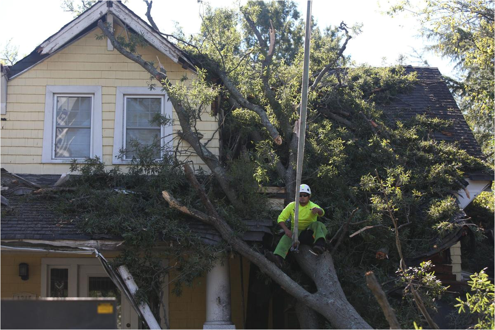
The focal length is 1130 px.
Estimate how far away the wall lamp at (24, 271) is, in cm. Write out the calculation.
Opposite edges: (24, 262), (24, 280)
Physical size ≈ 31.6 cm
Size in pixels = 280 - 262 = 18 px
Depth = focal length * physical size / size in pixels = 1130 * 31.6 / 18 = 1983.8 cm
